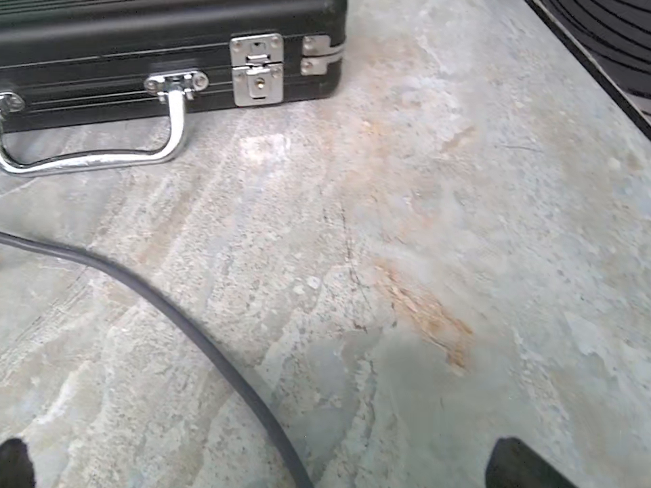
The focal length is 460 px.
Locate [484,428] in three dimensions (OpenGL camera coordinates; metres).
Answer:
(0.057, -0.063, -0.190)

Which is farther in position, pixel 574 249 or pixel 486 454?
pixel 574 249

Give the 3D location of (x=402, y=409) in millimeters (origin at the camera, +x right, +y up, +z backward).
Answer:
(28, -59, -190)

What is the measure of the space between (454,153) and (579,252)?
0.077 metres

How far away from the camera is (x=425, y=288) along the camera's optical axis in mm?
222

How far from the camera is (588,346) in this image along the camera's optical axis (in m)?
0.215

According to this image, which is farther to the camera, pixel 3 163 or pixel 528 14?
pixel 528 14

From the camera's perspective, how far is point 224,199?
0.784 feet

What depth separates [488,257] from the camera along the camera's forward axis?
0.774 ft

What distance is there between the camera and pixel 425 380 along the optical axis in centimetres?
19.7

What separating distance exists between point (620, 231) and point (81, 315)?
26.3cm

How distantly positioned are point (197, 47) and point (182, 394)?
168 millimetres

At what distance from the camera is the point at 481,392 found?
19.8 cm

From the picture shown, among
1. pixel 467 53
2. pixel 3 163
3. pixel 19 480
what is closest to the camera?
pixel 19 480

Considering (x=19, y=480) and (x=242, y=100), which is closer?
(x=19, y=480)

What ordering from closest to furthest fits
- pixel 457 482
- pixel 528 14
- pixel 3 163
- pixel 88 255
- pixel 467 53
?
pixel 457 482 < pixel 88 255 < pixel 3 163 < pixel 467 53 < pixel 528 14

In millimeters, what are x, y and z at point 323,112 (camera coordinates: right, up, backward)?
(-2, 78, -286)

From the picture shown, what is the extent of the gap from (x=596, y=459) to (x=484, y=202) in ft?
0.378

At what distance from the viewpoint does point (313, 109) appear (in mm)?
286

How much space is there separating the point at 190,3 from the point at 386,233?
15.4 cm

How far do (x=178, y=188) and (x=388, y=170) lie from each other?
0.385ft

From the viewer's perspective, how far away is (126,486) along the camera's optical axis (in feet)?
0.526

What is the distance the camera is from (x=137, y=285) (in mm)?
199
